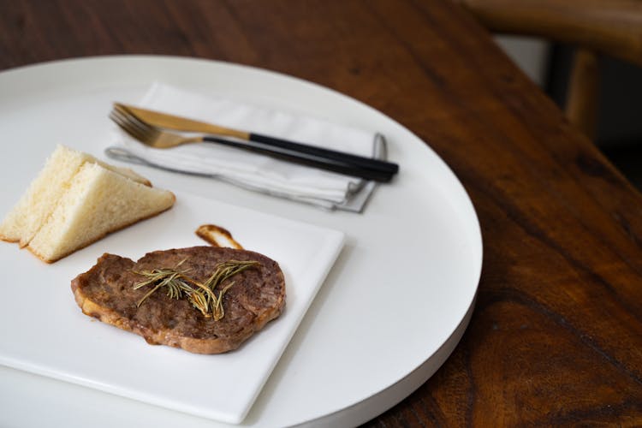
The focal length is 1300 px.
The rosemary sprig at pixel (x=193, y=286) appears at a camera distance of 75.9 centimetres.
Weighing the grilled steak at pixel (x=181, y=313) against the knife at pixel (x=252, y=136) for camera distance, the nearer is the grilled steak.
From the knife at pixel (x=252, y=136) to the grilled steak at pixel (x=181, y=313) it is 20.9 centimetres.
